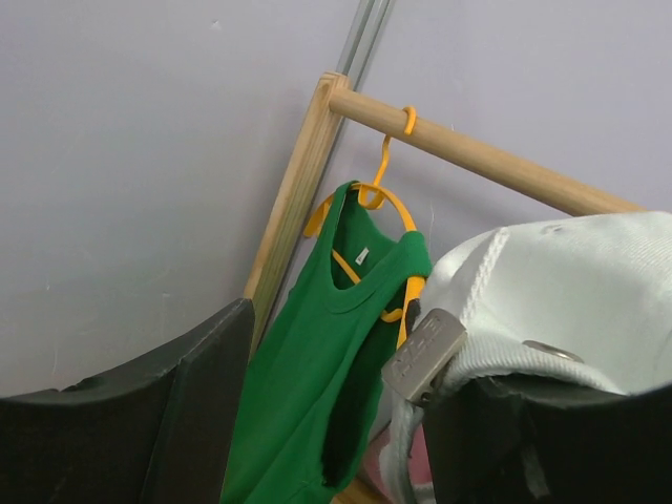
How far apart, point to point, are the spot at [604, 395] and the spot at [194, 148], in centimetres? Use a full sentence. Answer: The spot at [604, 395] and the spot at [194, 148] are 43.2 centimeters apart.
What is the distance between the camera and the spot at [470, 278], in centimetres? Use a full sentence. Answer: In camera coordinates, the spot at [470, 278] has a depth of 10.8 centimeters.
Is it the case that the spot at [529, 384] is closer to the camera than the spot at [221, 423]? Answer: yes
Please tell me the depth of the spot at [604, 395] as seen from the camera. Report lengths in centimetres. Use a full sentence. Answer: The spot at [604, 395] sits 6.6 centimeters from the camera.
What's the camera depth reading for the spot at [194, 148], in centimetres? Use a full sentence. Answer: Looking through the camera, the spot at [194, 148] is about 42.7 centimeters away.
What's the distance from my viewpoint to the spot at [450, 86], in centimetres? Use a full sentence. Answer: Looking through the camera, the spot at [450, 86] is about 49.4 centimeters away.
What distance is the spot at [211, 62] from the camera at, in centimetres? Use a full sentence. Answer: Relative to the camera, the spot at [211, 62] sits at a depth of 39.5 centimeters.
